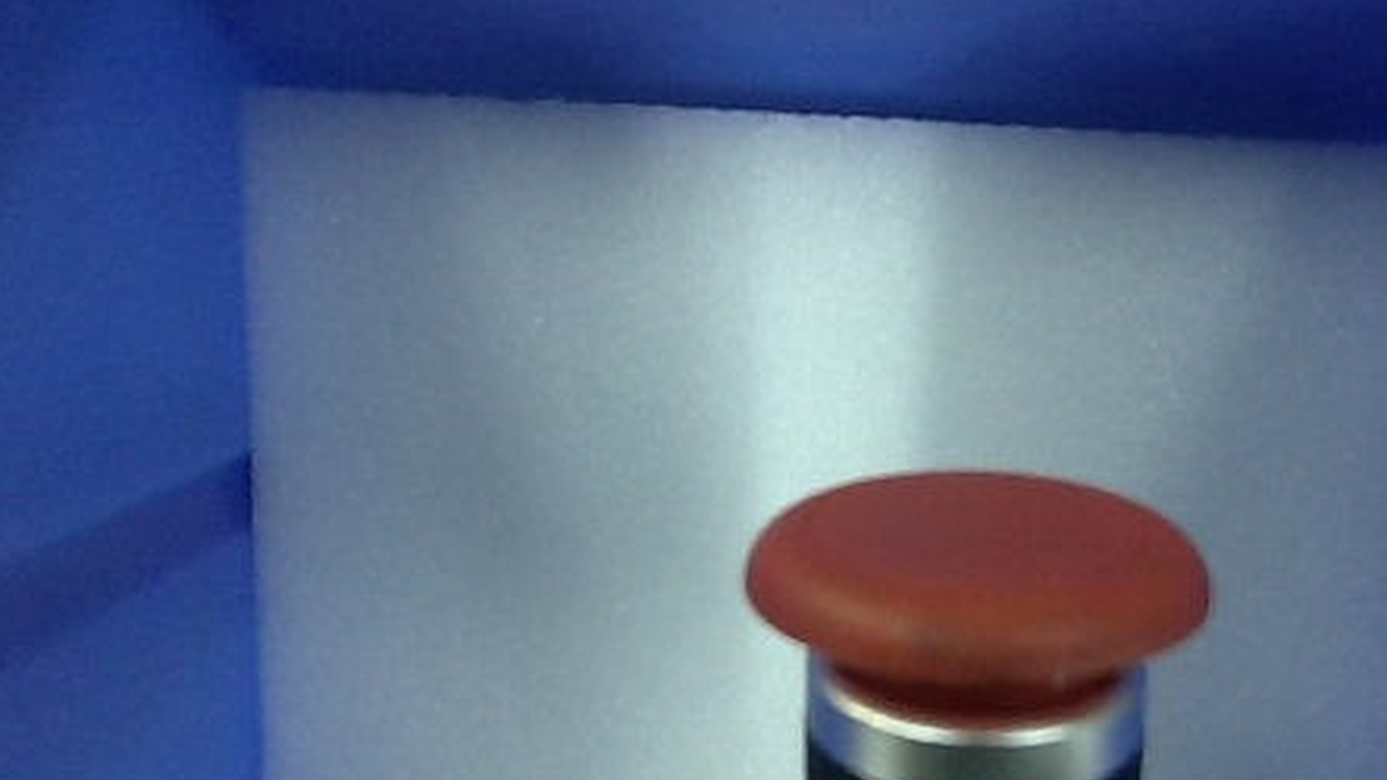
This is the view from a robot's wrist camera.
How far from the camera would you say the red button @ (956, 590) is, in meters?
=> 0.119 meters
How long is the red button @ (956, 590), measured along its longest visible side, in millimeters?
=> 39 millimeters
